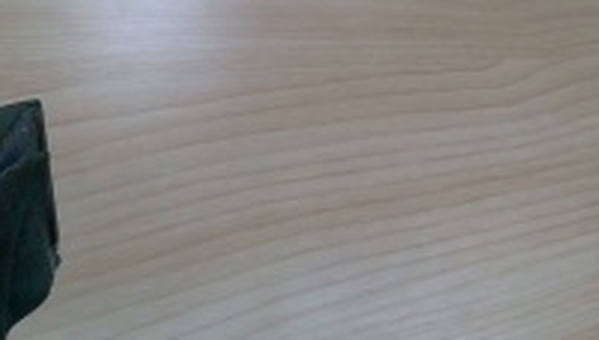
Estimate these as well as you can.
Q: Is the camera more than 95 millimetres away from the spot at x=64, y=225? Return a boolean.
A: True
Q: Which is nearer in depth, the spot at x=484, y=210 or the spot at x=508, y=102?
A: spot at x=484, y=210
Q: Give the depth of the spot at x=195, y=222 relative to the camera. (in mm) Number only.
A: 163
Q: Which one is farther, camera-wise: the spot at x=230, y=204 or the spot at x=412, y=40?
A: spot at x=412, y=40
